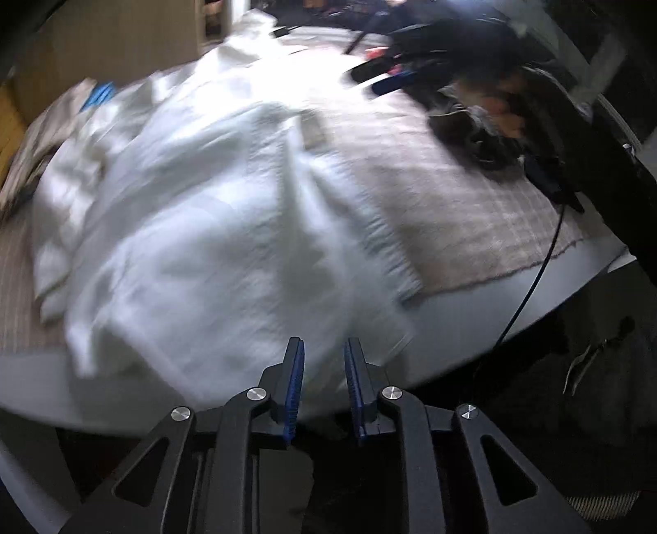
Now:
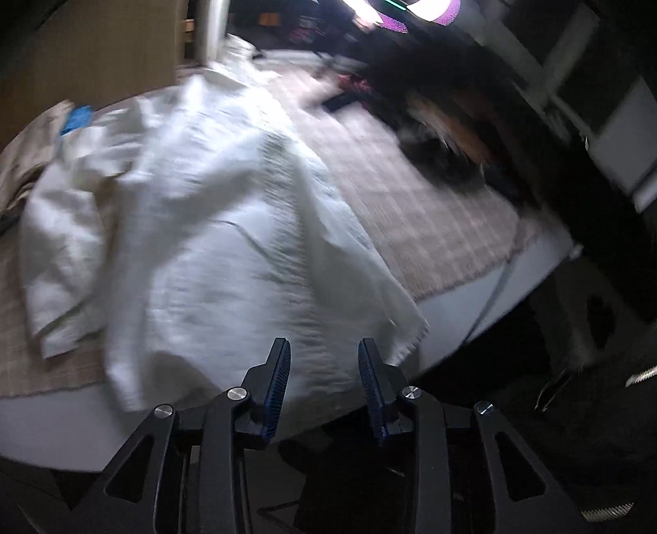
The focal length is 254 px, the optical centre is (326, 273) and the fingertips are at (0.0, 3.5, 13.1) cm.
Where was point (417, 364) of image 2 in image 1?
[404, 367]
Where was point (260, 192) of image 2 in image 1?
[242, 165]
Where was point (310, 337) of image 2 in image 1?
[270, 326]
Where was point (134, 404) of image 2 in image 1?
[84, 370]
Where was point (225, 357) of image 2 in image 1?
[175, 335]
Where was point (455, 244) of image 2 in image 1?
[479, 236]
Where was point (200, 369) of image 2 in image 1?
[146, 343]
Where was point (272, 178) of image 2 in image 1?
[260, 149]
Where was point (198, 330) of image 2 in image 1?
[147, 303]
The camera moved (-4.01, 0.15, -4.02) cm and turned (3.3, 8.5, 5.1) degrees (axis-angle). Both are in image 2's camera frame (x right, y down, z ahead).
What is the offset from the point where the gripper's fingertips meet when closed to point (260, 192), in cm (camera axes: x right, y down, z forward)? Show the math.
Match in image 1: (242, 165)
Lens distortion: too large to triangulate
Depth by eye ~ 21.2 cm
Right of the camera ~ -5.9 cm
Down from the camera ~ -7.2 cm
Offset = (right, down, depth) - fingertips = (-5.9, -7.2, 21.2) - (0.0, 3.5, 13.1) = (-5.9, -10.7, 8.1) cm
Between the fingers? no
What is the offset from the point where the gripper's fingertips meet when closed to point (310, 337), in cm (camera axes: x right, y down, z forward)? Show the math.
Match in image 1: (270, 326)
Lens distortion: small
Corrected for the turn = (270, 326) rotated by (-3.3, -8.5, -5.1) degrees = (234, 351)
Disparity in x = 234 - 310 = -76 px
Pixels from centre = 234 - 326 = -92 px
Depth = (focal length * move right - pixels from centre * move ahead) / disparity = (254 * (-4.01) - (-92) * (-4.02)) / (-76) = (-1018.54 - 369.84) / (-76) = -1388.38 / (-76) = 18.3 cm
Right of the camera = (x - centre x) * depth / focal length = (310 - 326) * 18.3 / 254 = -1.2 cm
Down from the camera = (y - centre y) * depth / focal length = (337 - 273) * 18.3 / 254 = 4.6 cm
Offset = (right, down, depth) - fingertips = (-1.2, 4.6, 18.3) - (0.0, 3.5, 13.1) = (-1.2, 1.1, 5.2) cm
Between the fingers? no
